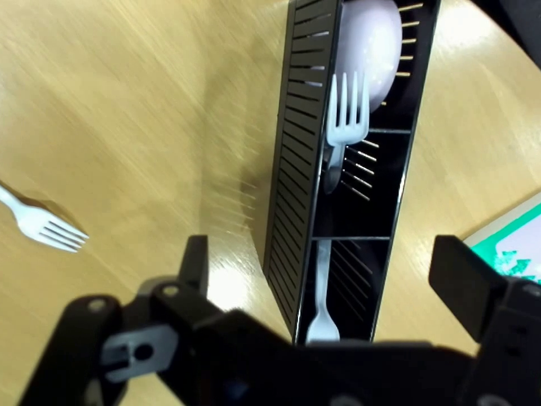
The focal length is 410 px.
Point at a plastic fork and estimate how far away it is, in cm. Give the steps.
Location: (346, 133)
Edge pixels: (325, 131), (367, 133)
Apparent size = sqrt((367 - 325)^2 + (133 - 131)^2) = 42 px
Real size ≈ 2.8 cm
Depth = focal length * real size / apparent size = 410 * 2.8 / 42 = 27.3 cm
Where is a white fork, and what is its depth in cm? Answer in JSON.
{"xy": [40, 224], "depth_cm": 32.2}
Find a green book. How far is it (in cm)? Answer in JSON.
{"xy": [536, 244], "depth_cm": 41.3}
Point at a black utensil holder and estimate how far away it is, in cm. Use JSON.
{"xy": [348, 216], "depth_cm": 30.1}
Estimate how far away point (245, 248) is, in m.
0.38
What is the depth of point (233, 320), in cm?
9.5
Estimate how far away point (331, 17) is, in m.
0.23
